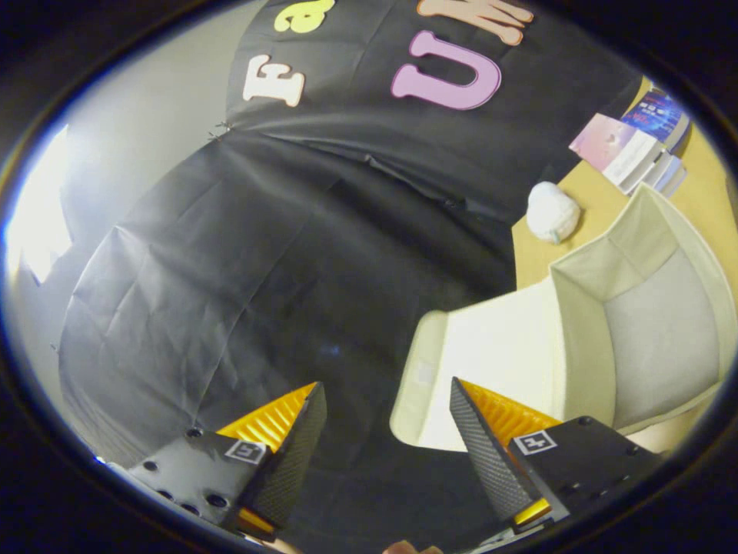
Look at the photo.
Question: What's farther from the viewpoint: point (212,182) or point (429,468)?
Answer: point (212,182)

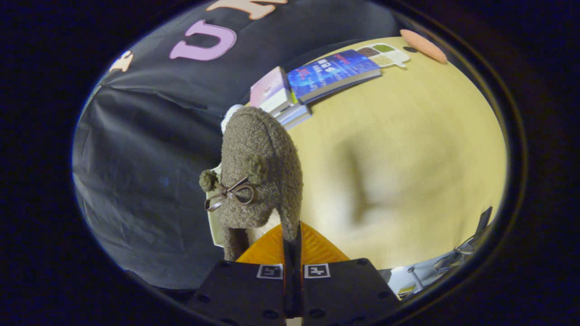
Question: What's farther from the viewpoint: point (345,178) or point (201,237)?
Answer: point (201,237)

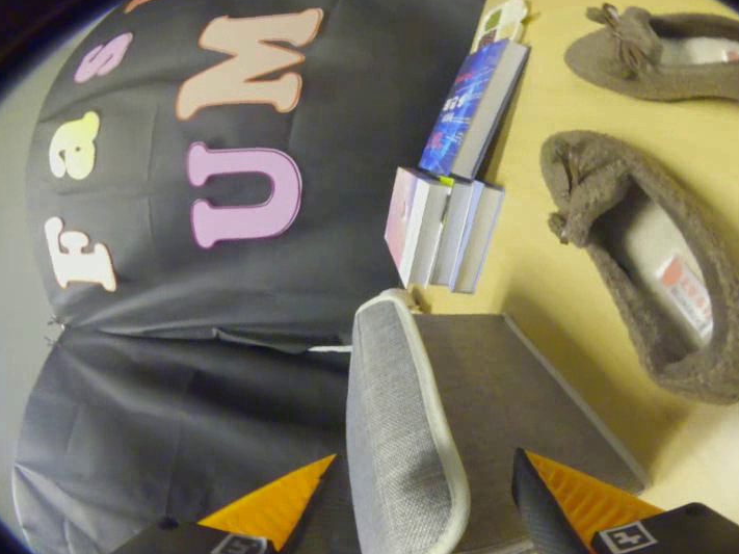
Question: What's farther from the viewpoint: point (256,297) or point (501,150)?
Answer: point (256,297)

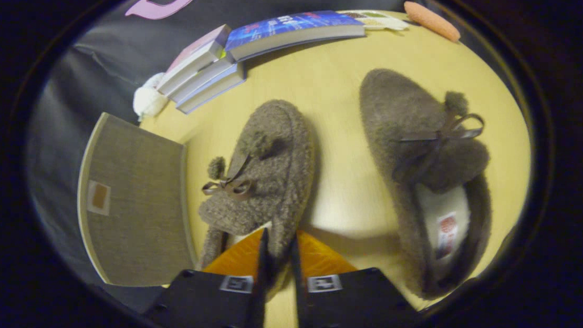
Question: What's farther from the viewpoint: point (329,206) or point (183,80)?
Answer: point (183,80)

